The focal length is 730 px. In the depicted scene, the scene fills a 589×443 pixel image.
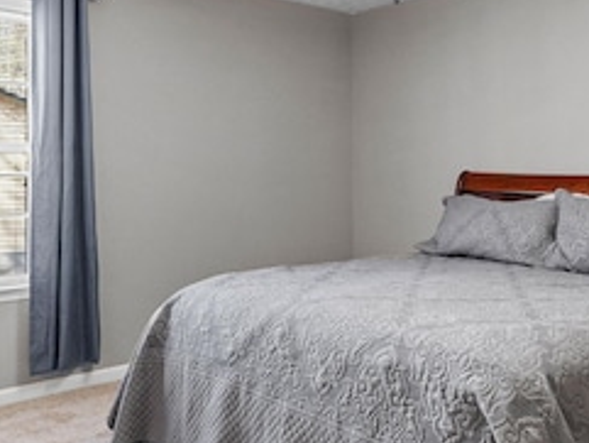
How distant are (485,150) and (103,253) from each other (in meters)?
2.36

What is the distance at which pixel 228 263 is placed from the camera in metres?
4.86

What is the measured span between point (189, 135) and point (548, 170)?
2.21 meters

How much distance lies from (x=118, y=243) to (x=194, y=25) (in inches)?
55.9

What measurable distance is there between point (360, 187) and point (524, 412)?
382 cm

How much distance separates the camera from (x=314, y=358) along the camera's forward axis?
2284mm

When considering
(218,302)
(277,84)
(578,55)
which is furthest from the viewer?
(277,84)

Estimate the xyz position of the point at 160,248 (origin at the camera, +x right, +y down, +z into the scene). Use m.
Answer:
(-0.79, 0.16, 4.57)

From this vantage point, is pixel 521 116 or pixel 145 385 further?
pixel 521 116

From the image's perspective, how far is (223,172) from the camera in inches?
189

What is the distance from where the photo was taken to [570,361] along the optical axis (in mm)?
1856

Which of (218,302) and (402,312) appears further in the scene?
(218,302)

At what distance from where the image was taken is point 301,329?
2.39m

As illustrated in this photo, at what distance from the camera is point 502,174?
4337 millimetres

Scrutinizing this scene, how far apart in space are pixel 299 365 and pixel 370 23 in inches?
139

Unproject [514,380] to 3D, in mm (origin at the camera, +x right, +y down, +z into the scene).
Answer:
(538, 384, 1726)

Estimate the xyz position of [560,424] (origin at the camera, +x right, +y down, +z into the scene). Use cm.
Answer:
(64, 48, 169)

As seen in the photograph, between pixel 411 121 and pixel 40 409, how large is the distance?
9.34ft

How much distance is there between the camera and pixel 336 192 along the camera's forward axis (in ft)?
17.7

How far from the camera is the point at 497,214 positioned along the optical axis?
3756 millimetres

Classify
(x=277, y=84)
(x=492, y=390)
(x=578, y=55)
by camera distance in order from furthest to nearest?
(x=277, y=84) > (x=578, y=55) > (x=492, y=390)

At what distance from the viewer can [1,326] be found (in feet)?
13.3
